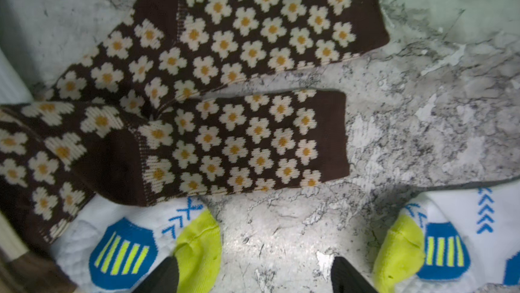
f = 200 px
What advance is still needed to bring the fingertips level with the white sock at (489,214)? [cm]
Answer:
7.2 cm
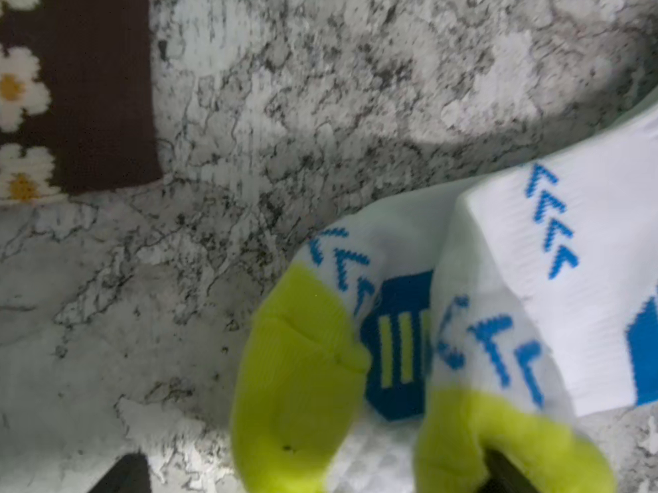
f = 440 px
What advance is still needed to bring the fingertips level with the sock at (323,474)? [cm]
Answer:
1.5 cm
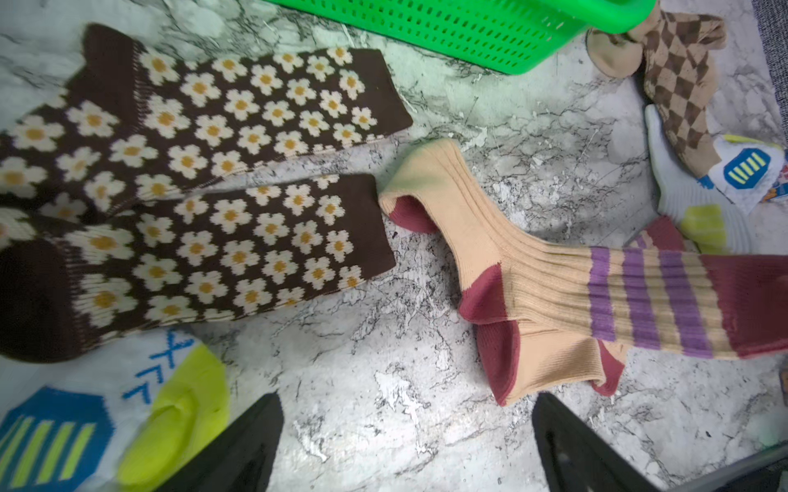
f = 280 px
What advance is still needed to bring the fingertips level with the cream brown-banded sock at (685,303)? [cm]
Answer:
8.4 cm
